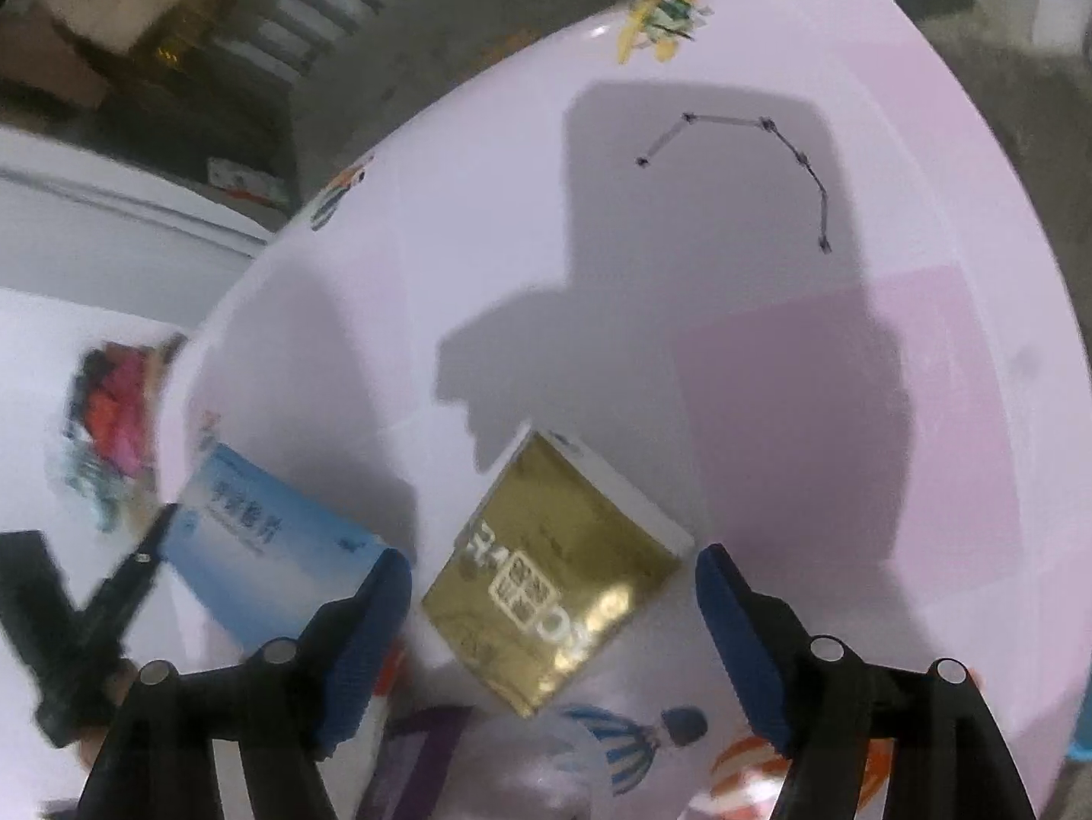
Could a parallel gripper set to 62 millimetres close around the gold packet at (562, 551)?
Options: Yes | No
Yes
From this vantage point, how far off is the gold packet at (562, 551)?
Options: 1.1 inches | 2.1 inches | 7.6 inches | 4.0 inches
4.0 inches
